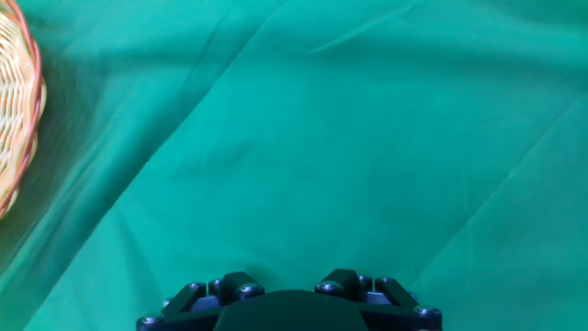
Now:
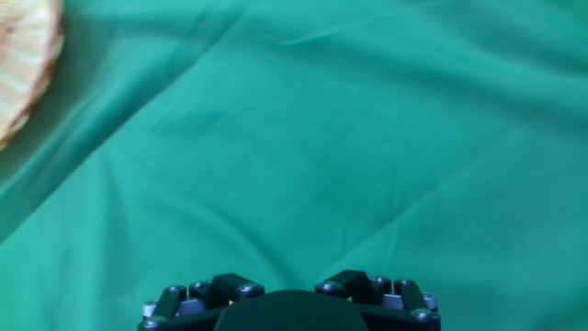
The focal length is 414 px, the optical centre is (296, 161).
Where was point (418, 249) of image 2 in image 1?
[499, 250]
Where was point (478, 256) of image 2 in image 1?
[561, 243]
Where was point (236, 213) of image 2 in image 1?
[290, 252]
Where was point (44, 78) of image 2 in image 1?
[31, 140]
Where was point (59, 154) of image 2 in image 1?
[64, 226]
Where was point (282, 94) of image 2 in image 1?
[316, 109]
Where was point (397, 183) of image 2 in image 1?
[462, 183]
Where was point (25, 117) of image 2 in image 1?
[15, 192]
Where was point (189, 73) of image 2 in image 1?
[205, 103]
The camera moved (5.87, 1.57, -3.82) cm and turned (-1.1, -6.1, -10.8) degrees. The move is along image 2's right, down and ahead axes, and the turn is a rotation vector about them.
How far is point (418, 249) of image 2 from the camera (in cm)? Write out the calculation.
Match in image 1: (499, 250)
Lens distortion: small
With the camera's turn undone = (499, 250) rotated by (1.1, 6.1, 10.8) degrees = (534, 289)
Shift in x = 534 − 418 = 116 px
Pixels from centre = 534 − 296 = 238 px
Depth = (focal length × move right − pixels from centre × move ahead) / shift = (414 × 5.87 − 238 × (-3.82)) / 116 = (2430.18 − (-909.16)) / 116 = 3339.34 / 116 = 28.8 cm
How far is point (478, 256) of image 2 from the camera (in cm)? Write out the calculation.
Match in image 1: (561, 243)
Lens distortion: small
With the camera's turn undone = (561, 243) rotated by (1.1, 6.1, 10.8) degrees = (605, 297)
Shift in x = 605 − 478 = 127 px
Pixels from centre = 605 − 296 = 309 px
Depth = (focal length × move right − pixels from centre × move ahead) / shift = (414 × 5.87 − 309 × (-3.82)) / 127 = (2430.18 − (-1180.38)) / 127 = 3610.56 / 127 = 28.4 cm
